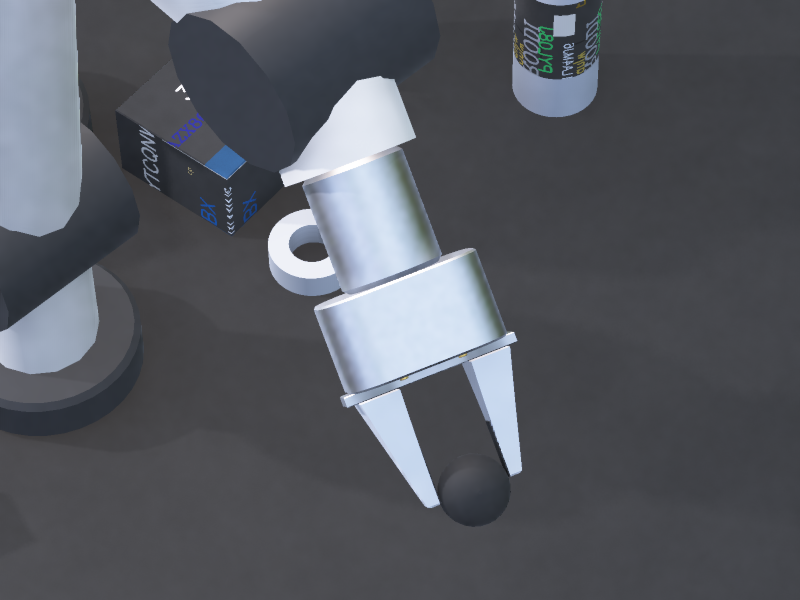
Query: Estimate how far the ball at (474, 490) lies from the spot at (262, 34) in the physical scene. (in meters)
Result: ~0.27m
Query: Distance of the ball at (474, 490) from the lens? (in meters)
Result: ~1.74m
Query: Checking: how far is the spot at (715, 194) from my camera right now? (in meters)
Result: ~2.22m
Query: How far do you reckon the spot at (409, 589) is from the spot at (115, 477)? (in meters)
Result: ~0.21m
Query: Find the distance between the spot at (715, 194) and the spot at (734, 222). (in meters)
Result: ~0.03m
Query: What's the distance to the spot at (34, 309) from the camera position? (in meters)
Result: ~2.03m
